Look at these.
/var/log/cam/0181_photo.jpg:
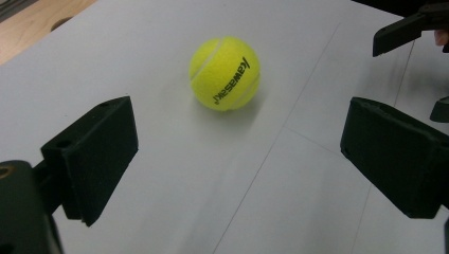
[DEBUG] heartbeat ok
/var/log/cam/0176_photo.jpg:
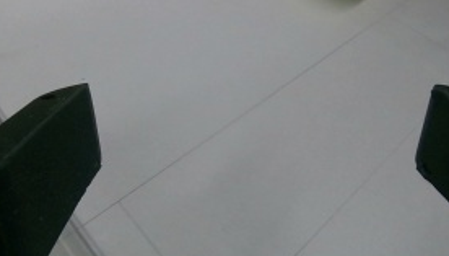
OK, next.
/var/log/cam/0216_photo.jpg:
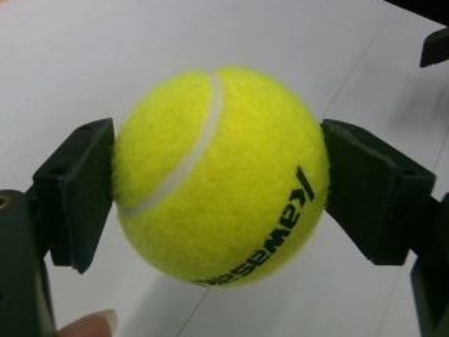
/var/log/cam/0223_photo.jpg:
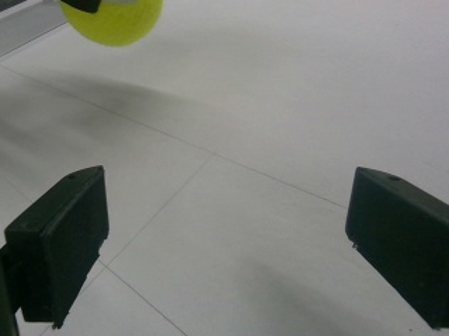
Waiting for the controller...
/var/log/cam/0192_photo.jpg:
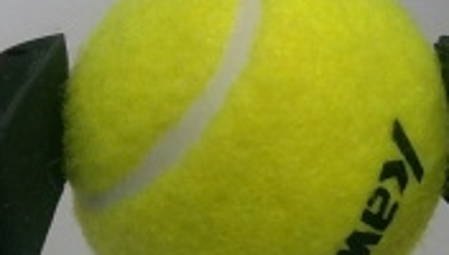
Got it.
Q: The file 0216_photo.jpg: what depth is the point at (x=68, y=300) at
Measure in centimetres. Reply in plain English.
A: Close to 15.8 centimeters.
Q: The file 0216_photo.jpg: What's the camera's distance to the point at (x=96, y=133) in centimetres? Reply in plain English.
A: Estimated at 9.1 centimeters.
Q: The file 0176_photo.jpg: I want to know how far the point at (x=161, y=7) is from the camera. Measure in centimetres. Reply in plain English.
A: Its depth is about 32.1 centimeters.
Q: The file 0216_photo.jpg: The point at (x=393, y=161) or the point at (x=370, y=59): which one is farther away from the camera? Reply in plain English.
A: The point at (x=370, y=59) sits farther back.
